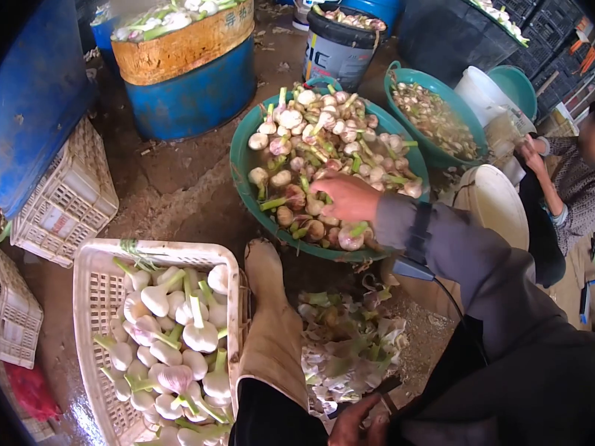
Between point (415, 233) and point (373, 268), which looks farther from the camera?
point (373, 268)

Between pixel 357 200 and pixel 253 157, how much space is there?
34.6cm

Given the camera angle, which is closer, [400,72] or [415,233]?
[415,233]

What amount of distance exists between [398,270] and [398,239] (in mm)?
53

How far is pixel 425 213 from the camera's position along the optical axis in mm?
277

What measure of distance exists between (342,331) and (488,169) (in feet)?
1.89

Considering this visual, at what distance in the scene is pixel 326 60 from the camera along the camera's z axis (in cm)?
67.2

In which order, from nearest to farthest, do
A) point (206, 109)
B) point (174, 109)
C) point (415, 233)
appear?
point (415, 233) < point (174, 109) < point (206, 109)

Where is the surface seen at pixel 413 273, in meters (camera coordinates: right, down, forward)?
(0.170, 0.075, 0.299)

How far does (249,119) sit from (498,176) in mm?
733

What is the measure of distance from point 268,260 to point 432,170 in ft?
2.37

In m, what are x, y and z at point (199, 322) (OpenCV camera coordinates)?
(-0.159, 0.157, 0.315)

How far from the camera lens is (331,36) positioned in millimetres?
560

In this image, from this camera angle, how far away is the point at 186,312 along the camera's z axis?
335 mm

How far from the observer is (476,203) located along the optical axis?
0.39 meters

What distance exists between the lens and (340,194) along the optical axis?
351 millimetres

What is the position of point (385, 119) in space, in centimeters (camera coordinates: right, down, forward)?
(27.5, -33.3, 63.4)

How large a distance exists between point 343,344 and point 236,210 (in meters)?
0.45

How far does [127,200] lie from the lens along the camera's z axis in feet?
1.94

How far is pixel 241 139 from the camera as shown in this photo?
1.777 ft

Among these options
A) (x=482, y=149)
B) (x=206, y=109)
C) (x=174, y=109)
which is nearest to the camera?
(x=174, y=109)

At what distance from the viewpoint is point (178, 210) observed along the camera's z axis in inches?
23.87

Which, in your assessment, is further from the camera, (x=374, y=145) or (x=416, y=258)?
(x=374, y=145)
